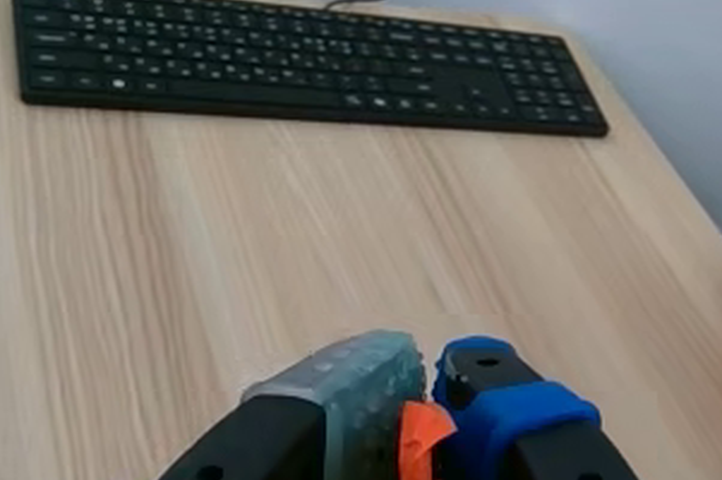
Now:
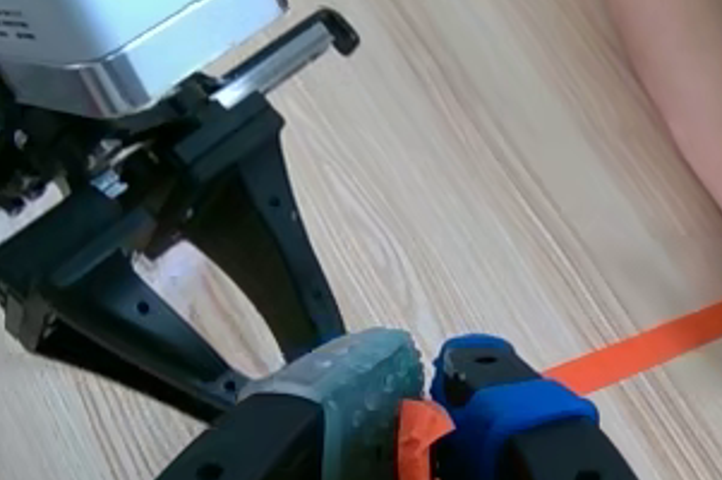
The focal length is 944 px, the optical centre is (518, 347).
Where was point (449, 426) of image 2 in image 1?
on the gripper
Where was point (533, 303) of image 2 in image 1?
out of view
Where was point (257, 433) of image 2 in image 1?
on the gripper
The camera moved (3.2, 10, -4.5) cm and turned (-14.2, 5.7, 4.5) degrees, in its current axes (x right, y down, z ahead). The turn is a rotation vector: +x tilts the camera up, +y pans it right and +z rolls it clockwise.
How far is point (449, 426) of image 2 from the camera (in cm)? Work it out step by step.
Match in image 1: it moves with the camera, so can't triangulate
Depth ≈ 11.1 cm
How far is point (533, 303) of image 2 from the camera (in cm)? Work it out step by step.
Match in image 1: out of view, so can't triangulate
Depth ≈ 49.4 cm
